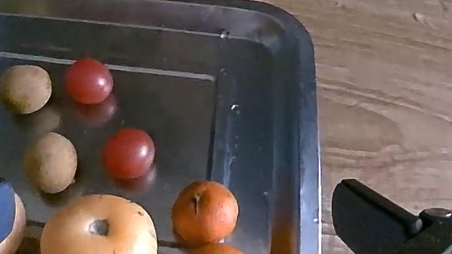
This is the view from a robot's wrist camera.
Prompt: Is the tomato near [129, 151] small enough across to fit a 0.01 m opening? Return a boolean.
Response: False

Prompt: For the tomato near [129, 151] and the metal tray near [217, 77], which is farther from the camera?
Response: The metal tray.

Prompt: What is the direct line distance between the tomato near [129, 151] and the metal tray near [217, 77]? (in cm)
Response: 7.6 cm.

